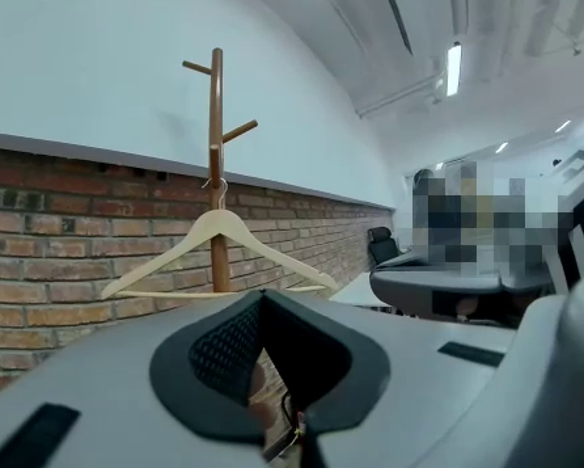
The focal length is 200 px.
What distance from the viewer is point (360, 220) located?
194.4cm

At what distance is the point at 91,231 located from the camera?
36.0cm

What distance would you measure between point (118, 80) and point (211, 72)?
10.22 inches

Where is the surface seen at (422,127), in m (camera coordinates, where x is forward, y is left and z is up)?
(2.727, -2.199, 1.615)

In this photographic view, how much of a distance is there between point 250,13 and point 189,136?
1.16 m

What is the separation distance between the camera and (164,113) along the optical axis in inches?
16.12

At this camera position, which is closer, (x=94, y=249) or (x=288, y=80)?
(x=94, y=249)

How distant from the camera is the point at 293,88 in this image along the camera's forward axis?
1028mm

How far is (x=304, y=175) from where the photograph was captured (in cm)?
98.3

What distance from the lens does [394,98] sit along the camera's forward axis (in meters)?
2.33

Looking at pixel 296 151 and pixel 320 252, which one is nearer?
pixel 296 151

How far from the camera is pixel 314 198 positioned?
1279mm

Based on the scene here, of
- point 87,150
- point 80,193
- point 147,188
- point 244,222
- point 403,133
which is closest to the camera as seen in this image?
point 87,150

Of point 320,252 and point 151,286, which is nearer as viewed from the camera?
point 151,286

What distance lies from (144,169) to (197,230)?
1.191 feet

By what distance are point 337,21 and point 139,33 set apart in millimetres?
2018

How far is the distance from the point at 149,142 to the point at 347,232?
1504mm

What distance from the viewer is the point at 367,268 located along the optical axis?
194.4 centimetres

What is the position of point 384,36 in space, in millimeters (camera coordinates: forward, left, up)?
(1493, -1157, 2111)

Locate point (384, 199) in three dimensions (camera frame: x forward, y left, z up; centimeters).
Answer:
(235.0, -113.7, 38.7)

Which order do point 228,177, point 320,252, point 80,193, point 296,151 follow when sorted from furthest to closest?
1. point 320,252
2. point 296,151
3. point 228,177
4. point 80,193

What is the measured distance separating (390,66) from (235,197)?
9.260 feet

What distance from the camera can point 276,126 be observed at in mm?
838
